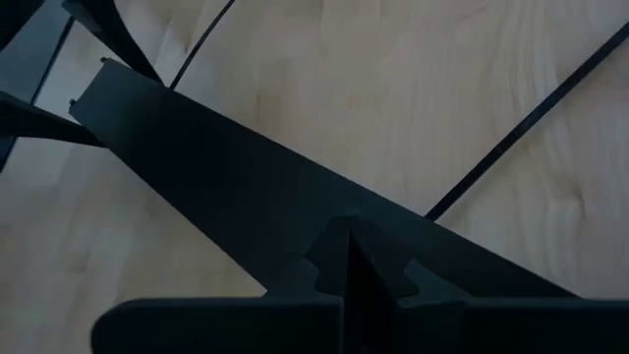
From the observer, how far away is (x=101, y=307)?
0.205 meters

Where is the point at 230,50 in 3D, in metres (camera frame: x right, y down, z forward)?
(-0.065, -0.098, 0.243)

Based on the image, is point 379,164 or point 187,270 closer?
point 379,164

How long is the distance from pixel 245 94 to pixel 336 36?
0.072 metres

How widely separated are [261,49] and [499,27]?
14.9 cm

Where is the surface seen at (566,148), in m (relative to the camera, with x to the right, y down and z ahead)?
(0.100, -0.012, 0.125)

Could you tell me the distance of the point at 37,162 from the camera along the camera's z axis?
0.988 feet

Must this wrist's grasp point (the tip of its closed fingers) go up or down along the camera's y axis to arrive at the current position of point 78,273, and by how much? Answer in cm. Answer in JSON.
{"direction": "down", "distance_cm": 5.0}

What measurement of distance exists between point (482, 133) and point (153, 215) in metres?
0.203

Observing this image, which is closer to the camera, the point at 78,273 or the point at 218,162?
the point at 218,162

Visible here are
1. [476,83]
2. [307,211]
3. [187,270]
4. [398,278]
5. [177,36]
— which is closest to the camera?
[398,278]

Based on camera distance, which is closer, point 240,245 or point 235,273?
point 240,245

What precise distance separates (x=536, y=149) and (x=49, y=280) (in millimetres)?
323

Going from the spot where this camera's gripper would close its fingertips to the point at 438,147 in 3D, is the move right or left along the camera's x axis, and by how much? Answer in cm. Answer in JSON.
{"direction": "right", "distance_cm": 4.7}

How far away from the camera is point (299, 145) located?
186mm

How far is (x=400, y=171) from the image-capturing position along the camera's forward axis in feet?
0.496

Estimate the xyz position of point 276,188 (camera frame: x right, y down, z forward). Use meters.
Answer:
(-0.017, 0.004, 0.137)

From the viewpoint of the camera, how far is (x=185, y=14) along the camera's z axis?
28.7cm

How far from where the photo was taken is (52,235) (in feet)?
0.836

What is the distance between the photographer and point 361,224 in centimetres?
9.8

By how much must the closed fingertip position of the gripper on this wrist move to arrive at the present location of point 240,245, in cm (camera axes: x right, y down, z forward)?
(-4.2, 0.9, 2.2)

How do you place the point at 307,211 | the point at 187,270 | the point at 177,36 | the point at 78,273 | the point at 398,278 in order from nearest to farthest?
1. the point at 398,278
2. the point at 307,211
3. the point at 187,270
4. the point at 78,273
5. the point at 177,36

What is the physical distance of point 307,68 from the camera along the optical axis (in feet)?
0.665

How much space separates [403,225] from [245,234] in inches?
2.52

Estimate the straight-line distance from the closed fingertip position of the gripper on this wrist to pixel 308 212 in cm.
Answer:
2.3

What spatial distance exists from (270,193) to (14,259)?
0.275 metres

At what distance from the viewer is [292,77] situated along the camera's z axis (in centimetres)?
20.6
